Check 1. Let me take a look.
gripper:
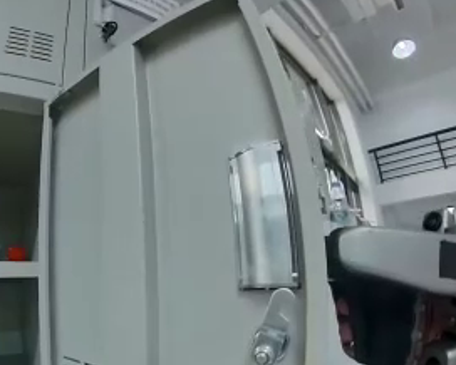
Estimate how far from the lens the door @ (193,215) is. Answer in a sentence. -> Looking through the camera, the door @ (193,215) is about 181 mm away.
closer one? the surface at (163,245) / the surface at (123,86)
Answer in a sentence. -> Comparing the surface at (163,245) and the surface at (123,86), the smaller distance from the camera belongs to the surface at (163,245).
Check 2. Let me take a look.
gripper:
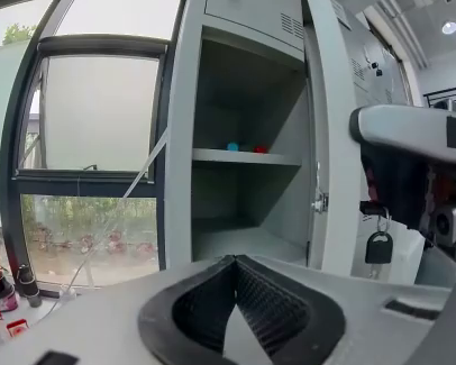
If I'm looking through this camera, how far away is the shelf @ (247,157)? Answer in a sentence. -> The image puts the shelf @ (247,157) at a depth of 324 mm.
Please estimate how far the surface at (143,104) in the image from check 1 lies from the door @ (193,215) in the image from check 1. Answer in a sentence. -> distance from the surface at (143,104) in the image from check 1 to the door @ (193,215) in the image from check 1 is roughly 111 mm
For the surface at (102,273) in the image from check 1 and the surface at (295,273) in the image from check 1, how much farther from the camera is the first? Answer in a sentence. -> Compared with the surface at (295,273) in the image from check 1, the surface at (102,273) in the image from check 1 is farther from the lens by 32 mm.
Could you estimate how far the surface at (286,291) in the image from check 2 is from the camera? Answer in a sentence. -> Measured from the camera, the surface at (286,291) in the image from check 2 is 60 mm away.
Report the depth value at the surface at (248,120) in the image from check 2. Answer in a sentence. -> The surface at (248,120) in the image from check 2 appears at a camera distance of 617 mm.
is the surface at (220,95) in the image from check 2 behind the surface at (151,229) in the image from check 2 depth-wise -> nope
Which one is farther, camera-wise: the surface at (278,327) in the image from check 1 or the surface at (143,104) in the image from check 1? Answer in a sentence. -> For the surface at (278,327) in the image from check 1 versus the surface at (143,104) in the image from check 1, the deeper object is the surface at (143,104) in the image from check 1.
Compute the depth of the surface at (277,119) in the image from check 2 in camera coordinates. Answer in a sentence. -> As far as I can tell, the surface at (277,119) in the image from check 2 is 455 mm from the camera.
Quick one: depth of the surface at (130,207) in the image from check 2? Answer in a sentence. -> The surface at (130,207) in the image from check 2 appears at a camera distance of 905 mm.
